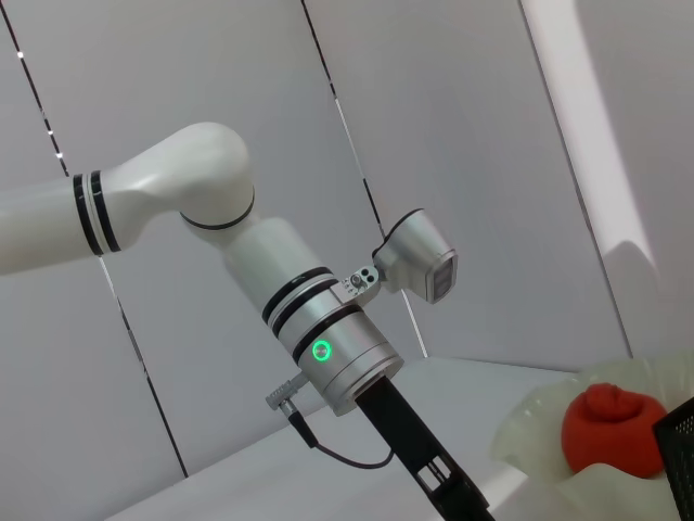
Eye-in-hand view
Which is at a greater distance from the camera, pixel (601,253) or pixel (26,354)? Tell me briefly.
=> That would be pixel (26,354).
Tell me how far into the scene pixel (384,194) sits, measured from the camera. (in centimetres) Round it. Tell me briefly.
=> Somewhere near 101 centimeters.
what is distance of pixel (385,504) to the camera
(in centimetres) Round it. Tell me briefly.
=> Around 62 centimeters.
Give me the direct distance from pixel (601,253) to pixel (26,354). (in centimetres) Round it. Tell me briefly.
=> Best guess: 70 centimeters.
